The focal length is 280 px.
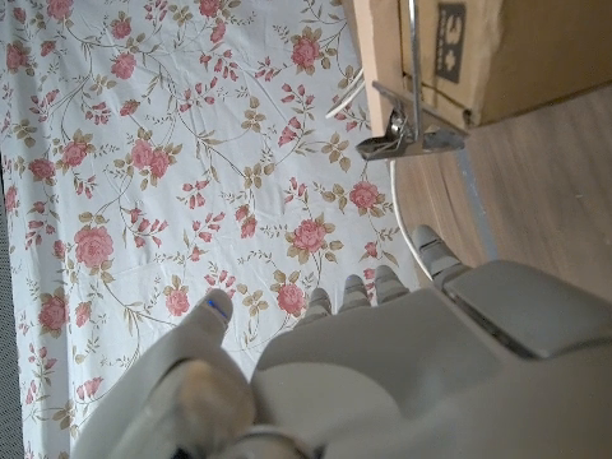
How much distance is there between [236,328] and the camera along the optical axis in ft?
1.66

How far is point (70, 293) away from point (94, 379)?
168 mm

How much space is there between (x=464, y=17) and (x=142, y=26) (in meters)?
0.77

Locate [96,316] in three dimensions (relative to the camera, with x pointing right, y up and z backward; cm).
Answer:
(-42.0, -16.1, -53.9)

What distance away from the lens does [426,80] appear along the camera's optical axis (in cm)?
12.4

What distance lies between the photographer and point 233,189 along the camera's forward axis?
546 mm

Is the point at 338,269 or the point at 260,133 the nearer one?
the point at 338,269

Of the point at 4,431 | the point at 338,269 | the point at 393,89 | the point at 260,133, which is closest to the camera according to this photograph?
the point at 393,89

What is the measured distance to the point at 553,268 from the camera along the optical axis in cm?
17.4

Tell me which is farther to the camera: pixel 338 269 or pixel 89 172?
pixel 89 172

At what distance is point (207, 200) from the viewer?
0.55 m

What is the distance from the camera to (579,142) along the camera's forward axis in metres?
0.14

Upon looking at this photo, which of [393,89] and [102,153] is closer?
[393,89]

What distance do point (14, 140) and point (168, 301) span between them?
52.6 cm

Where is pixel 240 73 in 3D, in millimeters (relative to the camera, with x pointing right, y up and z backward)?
(-135, 291, -581)

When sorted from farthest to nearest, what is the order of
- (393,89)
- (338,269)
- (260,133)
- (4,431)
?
(4,431)
(260,133)
(338,269)
(393,89)

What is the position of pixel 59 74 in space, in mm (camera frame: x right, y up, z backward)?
(-571, 328, -640)

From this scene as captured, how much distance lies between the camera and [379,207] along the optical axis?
0.51 meters

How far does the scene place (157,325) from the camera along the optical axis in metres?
0.52

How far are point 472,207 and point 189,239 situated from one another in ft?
1.55

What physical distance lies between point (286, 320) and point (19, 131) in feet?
2.40

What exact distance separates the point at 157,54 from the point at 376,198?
550mm

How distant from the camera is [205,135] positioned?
0.57m
